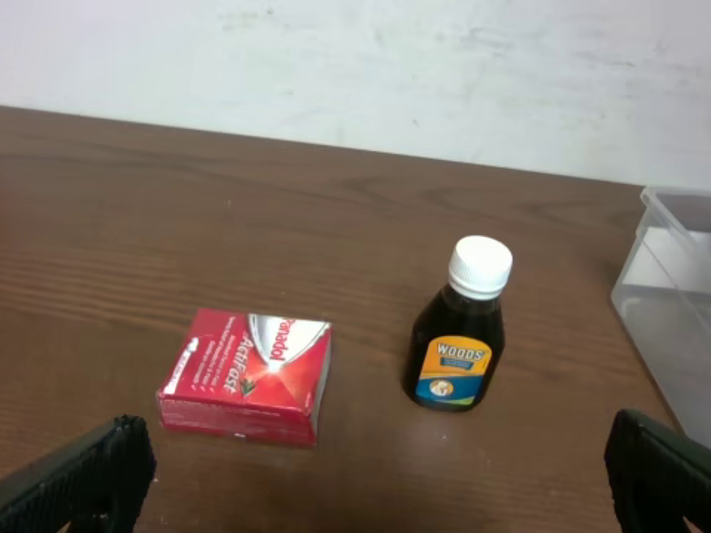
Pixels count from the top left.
If the hand keeps moving straight where it points, how far until the fingertips are level with the bottle?
A) 14.8 cm B) 28.8 cm
A) 14.8 cm
how much distance between gripper fingers and the red box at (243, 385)
A) 11.8 cm B) 18.1 cm
B) 18.1 cm
How far left/right must the TCP travel to sit in line with the bottle?
A) 5.0 cm left B) 5.0 cm right
B) 5.0 cm right
